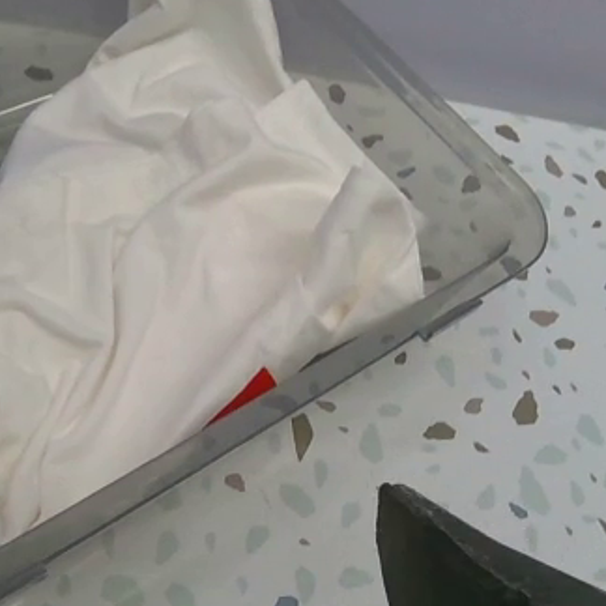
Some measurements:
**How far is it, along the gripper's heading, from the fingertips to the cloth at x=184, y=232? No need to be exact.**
23 centimeters

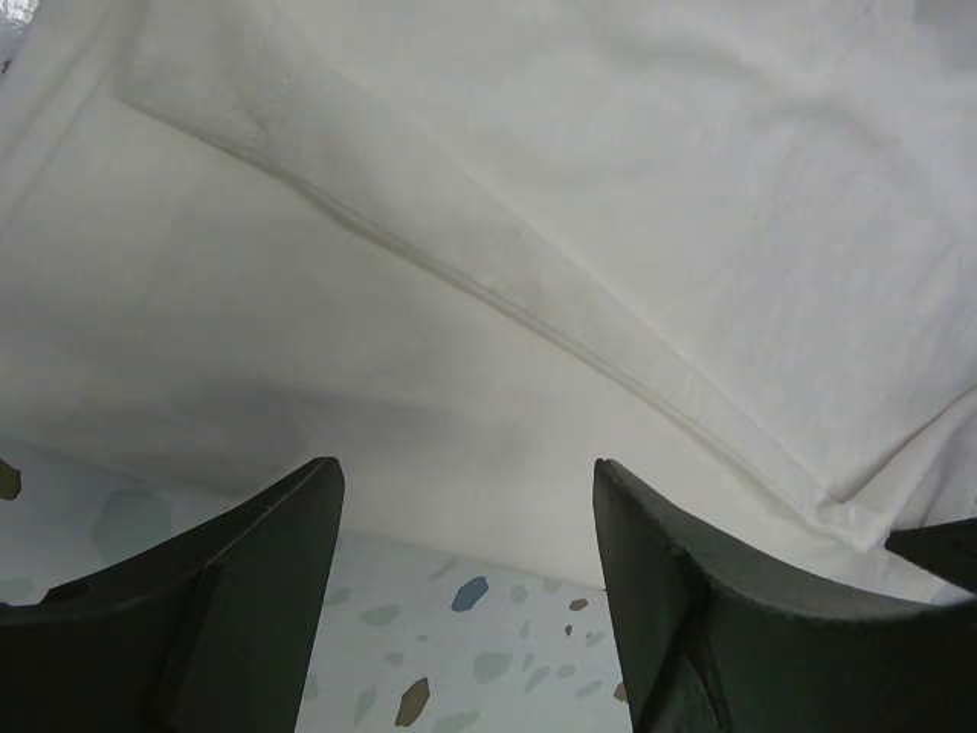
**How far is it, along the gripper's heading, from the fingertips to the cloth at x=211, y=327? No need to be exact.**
2 centimeters

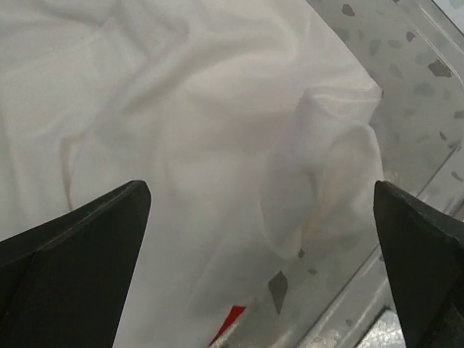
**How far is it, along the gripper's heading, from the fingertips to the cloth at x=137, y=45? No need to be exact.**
8 centimeters

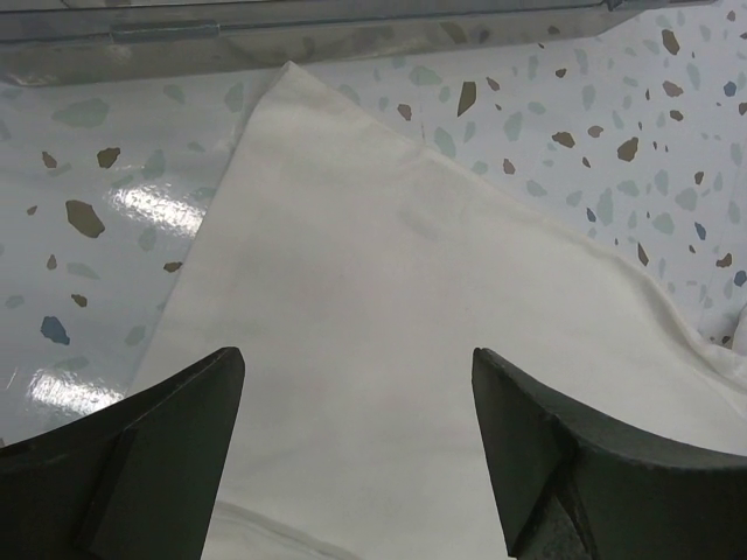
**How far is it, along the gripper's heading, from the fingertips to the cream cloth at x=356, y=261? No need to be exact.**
10 centimeters

